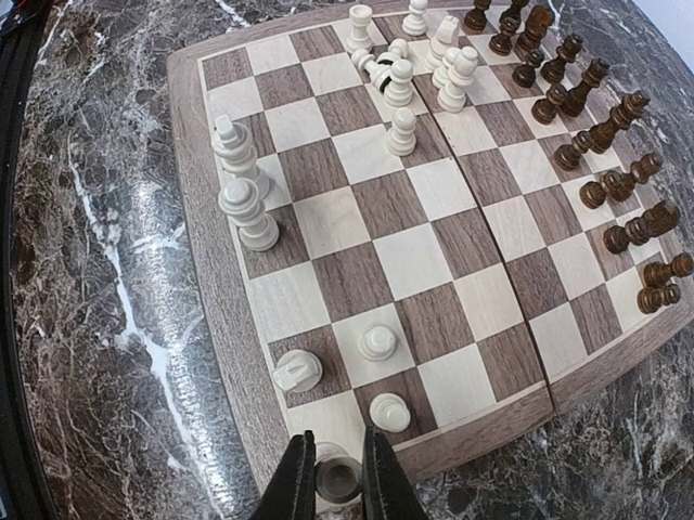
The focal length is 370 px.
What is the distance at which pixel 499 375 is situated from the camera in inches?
6.10

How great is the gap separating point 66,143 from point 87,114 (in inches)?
1.11

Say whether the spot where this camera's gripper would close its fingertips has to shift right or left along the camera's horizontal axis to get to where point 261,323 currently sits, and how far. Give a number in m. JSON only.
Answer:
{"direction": "left", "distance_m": 0.034}

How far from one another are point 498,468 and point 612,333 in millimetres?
95

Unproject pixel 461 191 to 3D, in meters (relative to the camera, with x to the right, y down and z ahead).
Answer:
(0.063, -0.035, 0.180)

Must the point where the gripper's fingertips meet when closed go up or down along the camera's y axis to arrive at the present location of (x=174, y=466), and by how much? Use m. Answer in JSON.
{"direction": "down", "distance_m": 0.058}

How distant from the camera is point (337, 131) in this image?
19.0 cm

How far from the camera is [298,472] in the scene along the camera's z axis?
0.07 meters

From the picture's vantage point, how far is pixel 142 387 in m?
0.18

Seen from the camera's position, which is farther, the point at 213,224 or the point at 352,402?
the point at 213,224

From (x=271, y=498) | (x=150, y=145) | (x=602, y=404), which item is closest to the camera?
(x=271, y=498)

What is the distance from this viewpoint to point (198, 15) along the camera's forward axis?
257mm

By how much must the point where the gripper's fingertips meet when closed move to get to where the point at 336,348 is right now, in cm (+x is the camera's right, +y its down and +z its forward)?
(0.0, -1.4, 6.6)

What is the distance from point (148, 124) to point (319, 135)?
0.13 m

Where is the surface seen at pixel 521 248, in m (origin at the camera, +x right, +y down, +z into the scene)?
(0.093, -0.006, 0.172)

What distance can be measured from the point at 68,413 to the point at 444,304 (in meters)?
0.22

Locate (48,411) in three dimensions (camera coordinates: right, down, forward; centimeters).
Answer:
(-18.0, 9.4, 17.0)

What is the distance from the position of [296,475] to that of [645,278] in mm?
216

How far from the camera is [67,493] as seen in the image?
0.16 metres

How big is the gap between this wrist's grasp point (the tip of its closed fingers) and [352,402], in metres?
0.06

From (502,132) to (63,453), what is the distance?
0.33 m

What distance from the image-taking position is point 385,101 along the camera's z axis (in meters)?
0.20

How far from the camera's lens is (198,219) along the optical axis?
17.8 centimetres

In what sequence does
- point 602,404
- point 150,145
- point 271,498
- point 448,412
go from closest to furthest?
point 271,498 < point 448,412 < point 602,404 < point 150,145

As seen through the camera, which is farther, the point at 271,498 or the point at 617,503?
the point at 617,503

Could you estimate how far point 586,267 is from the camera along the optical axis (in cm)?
16.9

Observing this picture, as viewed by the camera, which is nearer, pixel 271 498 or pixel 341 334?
pixel 271 498
